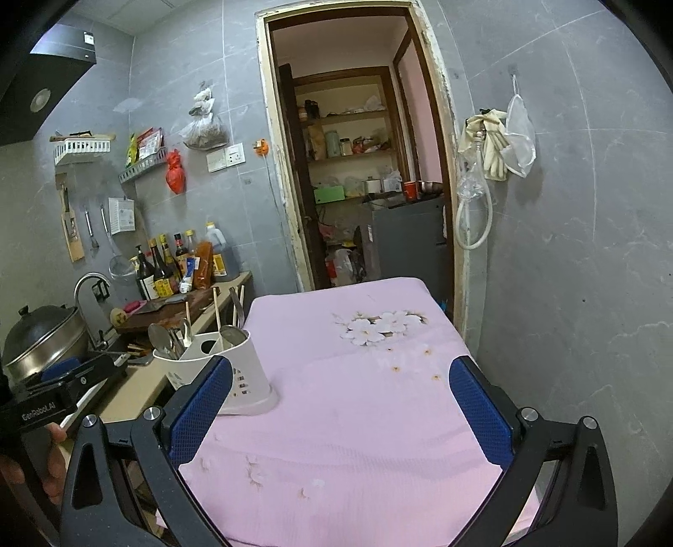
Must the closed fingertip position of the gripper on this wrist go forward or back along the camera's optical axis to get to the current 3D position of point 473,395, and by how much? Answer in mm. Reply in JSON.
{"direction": "back", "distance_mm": 47}

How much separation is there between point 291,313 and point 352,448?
0.42 m

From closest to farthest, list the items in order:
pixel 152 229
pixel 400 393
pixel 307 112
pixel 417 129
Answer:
pixel 400 393, pixel 152 229, pixel 417 129, pixel 307 112

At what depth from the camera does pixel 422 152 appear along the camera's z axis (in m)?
1.69

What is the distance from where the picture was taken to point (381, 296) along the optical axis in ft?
2.21

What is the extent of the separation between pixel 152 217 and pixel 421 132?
1800 mm

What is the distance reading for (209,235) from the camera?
3.141 feet

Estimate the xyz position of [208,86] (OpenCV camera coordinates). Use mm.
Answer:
(-560, -858, 767)

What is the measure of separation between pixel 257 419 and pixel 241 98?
1111mm

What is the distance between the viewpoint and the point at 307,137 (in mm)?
1983

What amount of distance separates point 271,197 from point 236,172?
0.19 metres

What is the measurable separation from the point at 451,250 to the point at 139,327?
1.33 m

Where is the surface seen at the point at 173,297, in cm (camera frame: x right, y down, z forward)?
(-59.2, 4.8, 79.8)

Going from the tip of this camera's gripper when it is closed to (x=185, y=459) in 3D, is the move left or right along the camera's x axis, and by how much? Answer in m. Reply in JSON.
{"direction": "left", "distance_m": 0.052}

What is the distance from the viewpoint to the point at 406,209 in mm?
1348

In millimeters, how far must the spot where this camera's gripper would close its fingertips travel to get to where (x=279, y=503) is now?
225

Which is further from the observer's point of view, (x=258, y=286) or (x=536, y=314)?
(x=258, y=286)

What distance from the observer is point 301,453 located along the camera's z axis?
0.912 feet

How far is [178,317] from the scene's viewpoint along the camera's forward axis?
2.211 feet

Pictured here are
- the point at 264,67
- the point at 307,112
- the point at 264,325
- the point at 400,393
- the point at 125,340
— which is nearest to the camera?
the point at 400,393

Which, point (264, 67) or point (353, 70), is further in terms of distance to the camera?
point (353, 70)

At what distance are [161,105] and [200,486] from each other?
1394mm

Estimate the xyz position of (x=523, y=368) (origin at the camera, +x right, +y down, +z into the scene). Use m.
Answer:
(0.731, 0.334, 0.788)

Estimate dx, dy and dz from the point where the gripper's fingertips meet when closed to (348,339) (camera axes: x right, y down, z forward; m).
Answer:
(0.020, 0.078, 0.397)

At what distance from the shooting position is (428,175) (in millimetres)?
1708

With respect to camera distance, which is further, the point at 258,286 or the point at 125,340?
the point at 258,286

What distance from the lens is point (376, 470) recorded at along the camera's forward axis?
243 millimetres
